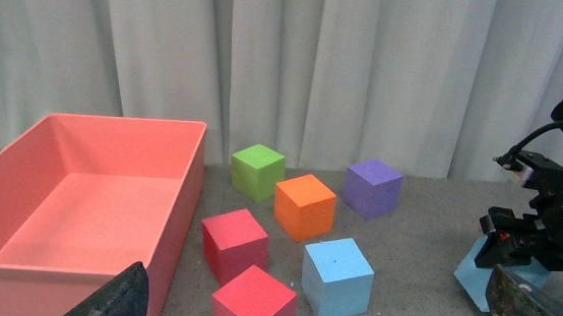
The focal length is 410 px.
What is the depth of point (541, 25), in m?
0.581
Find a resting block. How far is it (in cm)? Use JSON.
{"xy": [235, 241], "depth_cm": 45.4}
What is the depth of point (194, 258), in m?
0.514
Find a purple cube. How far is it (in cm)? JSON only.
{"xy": [373, 185], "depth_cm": 57.2}
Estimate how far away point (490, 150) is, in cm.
69.9
